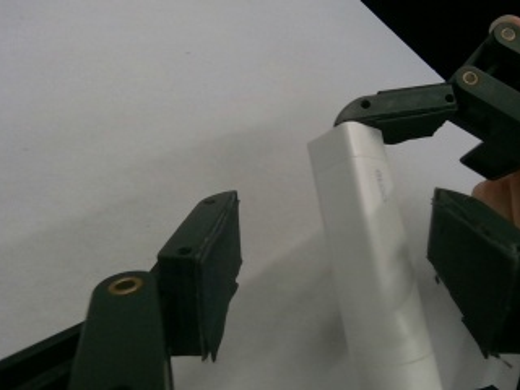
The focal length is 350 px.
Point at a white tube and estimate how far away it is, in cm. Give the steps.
Position in the image: (372, 244)
Edges: (334, 270), (404, 253)
Span in the image = sqrt((404 - 334)^2 + (270 - 253)^2) = 72 px
True span ≈ 2.1 cm
Depth = focal length * true span / span in the image = 350 * 2.1 / 72 = 10.2 cm
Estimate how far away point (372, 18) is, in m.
0.466
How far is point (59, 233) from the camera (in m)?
0.137
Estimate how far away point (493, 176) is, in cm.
15.5
